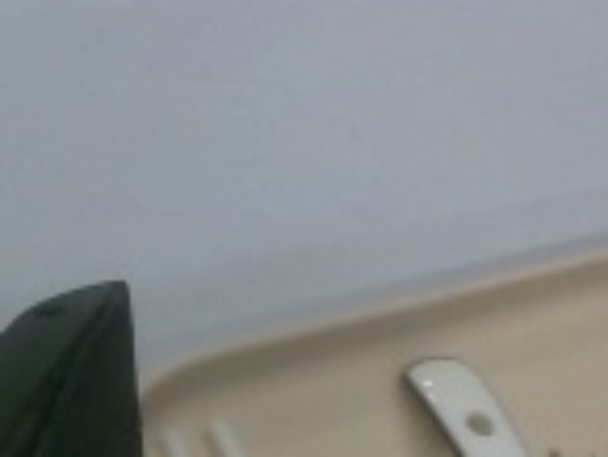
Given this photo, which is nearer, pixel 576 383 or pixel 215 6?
pixel 576 383

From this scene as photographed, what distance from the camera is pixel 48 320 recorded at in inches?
3.58

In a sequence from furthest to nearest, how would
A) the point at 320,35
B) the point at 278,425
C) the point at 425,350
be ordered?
1. the point at 320,35
2. the point at 425,350
3. the point at 278,425

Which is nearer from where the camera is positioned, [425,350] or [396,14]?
[425,350]

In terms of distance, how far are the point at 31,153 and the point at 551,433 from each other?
13.1 cm

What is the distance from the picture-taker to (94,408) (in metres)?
0.086

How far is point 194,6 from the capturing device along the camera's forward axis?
242 mm

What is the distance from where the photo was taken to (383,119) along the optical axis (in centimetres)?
24.2

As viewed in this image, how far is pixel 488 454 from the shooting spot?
0.181 m

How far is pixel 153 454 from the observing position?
0.168m

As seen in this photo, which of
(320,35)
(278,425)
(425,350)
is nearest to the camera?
(278,425)

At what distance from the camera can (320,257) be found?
21.1 centimetres

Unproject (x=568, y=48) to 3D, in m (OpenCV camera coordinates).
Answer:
(0.084, -0.057, 0.288)

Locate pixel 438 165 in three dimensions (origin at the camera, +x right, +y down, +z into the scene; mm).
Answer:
(35, -16, 240)

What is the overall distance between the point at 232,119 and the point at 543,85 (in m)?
0.102

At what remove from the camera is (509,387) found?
20.4cm

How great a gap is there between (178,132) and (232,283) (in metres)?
0.042

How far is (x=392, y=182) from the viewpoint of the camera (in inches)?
9.12

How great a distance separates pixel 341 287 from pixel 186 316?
0.038 m

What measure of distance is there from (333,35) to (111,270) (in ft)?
0.329

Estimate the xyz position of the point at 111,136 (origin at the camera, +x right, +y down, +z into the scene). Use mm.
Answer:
(-44, -21, 210)

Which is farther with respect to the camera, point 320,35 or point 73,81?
point 320,35

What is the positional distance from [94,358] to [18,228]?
109mm
